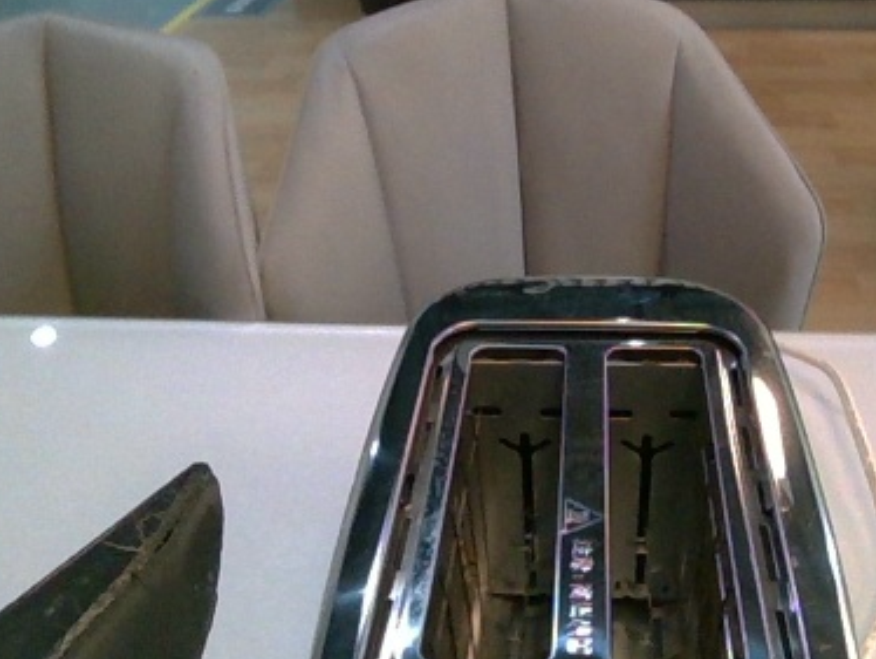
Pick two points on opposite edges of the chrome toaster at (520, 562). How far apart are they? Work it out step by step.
Real span ≈ 15.3 cm
Endpoints: (336, 562), (837, 562)
Apparent span = 837 − 336 = 501 px
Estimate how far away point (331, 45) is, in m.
0.839
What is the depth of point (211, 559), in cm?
9.7
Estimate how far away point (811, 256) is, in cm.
83.5
